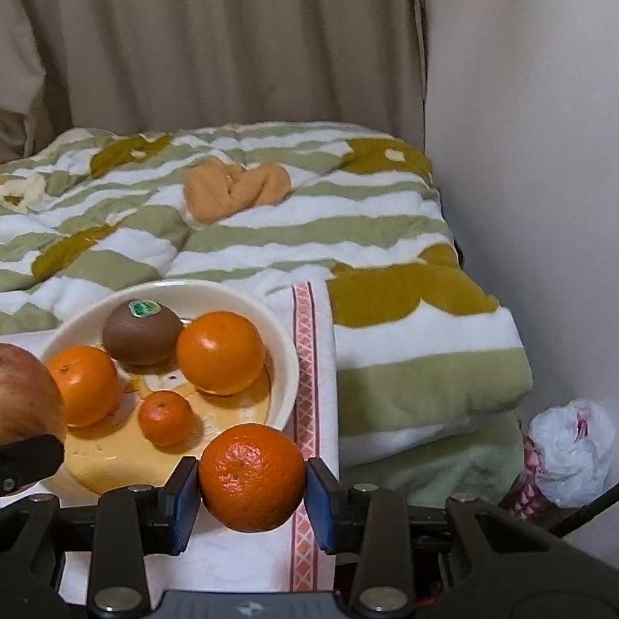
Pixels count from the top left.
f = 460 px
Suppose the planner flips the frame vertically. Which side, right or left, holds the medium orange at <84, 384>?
left
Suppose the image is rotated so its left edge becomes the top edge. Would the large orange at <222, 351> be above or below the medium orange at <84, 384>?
below
